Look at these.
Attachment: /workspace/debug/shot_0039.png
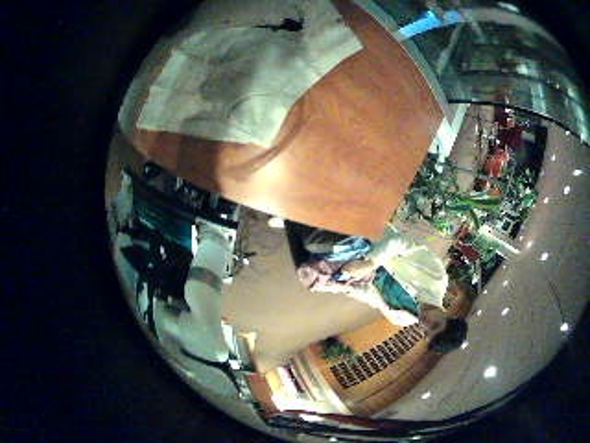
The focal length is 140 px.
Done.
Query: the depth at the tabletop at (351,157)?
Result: Maybe 13.7 in.
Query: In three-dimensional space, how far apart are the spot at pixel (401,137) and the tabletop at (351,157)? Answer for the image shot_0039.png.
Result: It comes to 7.2 in.
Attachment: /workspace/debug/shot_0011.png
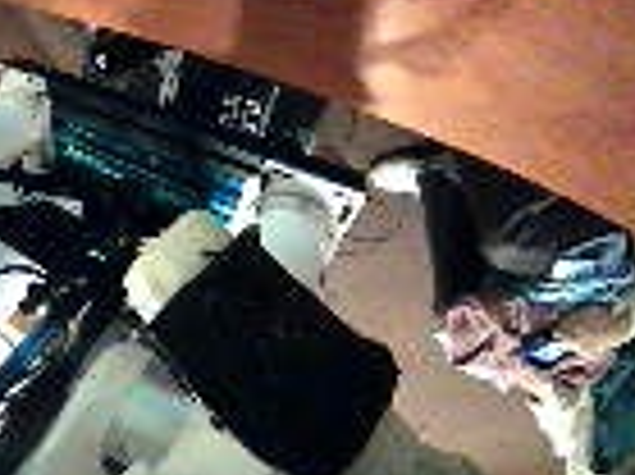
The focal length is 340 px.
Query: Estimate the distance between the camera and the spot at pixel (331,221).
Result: Approximately 17.7 in.
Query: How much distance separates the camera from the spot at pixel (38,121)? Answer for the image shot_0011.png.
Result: Close to 15.0 in.
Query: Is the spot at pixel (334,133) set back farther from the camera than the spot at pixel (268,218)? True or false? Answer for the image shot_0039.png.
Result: False.
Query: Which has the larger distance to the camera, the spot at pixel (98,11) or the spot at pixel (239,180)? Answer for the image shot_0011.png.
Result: The spot at pixel (239,180) sits farther back.
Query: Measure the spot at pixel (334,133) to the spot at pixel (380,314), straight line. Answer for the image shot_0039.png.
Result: About 200.7 in, straight-line.
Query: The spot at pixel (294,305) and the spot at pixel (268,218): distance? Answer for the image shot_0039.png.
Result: Around 58.1 in.
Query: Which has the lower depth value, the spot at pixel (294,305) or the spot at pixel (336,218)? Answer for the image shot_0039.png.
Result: The spot at pixel (336,218) sits closer.
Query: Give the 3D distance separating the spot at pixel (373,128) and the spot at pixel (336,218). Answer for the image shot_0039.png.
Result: Just about 10.7 in.
